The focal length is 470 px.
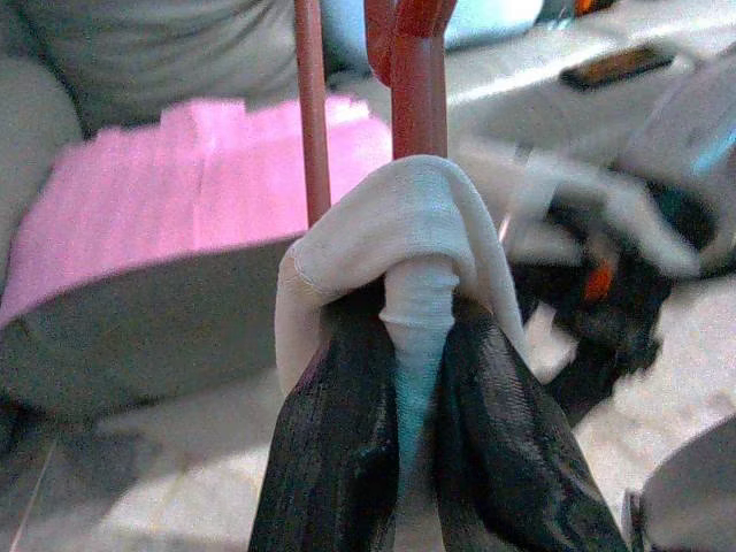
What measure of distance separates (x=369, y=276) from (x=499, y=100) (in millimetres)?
803

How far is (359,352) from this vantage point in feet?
0.222

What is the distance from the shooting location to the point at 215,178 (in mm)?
702

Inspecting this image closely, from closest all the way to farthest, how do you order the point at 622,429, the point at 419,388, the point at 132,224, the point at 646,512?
the point at 419,388 → the point at 646,512 → the point at 132,224 → the point at 622,429

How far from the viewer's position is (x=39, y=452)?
2.934 ft

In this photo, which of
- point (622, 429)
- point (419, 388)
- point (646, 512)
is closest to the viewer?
point (419, 388)

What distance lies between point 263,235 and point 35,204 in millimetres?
381

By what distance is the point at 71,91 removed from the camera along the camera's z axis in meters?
0.905

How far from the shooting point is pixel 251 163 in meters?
0.727

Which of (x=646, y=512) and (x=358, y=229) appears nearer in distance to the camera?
(x=358, y=229)

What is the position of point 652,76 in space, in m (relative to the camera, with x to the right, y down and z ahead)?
(0.458, -0.327, 0.759)

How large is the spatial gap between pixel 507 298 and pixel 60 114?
103.3 cm

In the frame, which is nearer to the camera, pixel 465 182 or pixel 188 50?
pixel 465 182

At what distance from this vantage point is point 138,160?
2.466ft

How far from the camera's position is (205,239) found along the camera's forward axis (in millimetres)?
591

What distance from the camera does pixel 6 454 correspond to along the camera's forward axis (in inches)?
35.03

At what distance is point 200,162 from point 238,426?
486 millimetres

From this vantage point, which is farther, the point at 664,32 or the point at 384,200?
the point at 664,32

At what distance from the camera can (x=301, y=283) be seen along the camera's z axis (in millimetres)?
83

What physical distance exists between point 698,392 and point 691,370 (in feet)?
0.142

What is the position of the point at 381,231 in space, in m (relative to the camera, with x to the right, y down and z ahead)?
(0.001, -0.007, 0.072)

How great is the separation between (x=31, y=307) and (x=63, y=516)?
0.470 m

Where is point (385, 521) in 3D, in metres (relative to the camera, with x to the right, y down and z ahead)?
(0.002, 0.032, 0.060)
